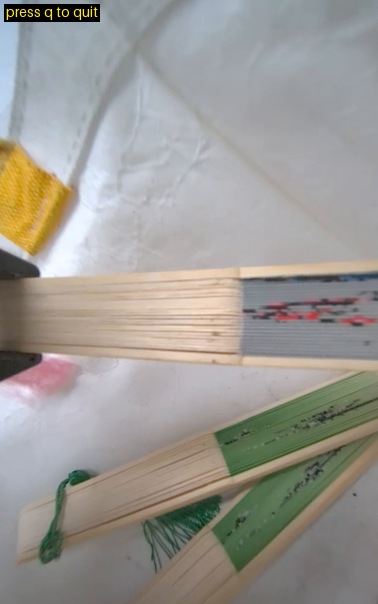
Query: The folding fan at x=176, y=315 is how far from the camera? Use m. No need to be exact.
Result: 0.07
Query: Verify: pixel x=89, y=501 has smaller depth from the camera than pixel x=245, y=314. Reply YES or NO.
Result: NO
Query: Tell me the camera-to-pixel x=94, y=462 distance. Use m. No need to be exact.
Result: 0.17
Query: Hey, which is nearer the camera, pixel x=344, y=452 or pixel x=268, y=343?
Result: pixel x=268, y=343
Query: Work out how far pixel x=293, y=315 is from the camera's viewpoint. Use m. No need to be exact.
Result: 0.06
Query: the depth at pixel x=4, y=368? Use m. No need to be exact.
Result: 0.08
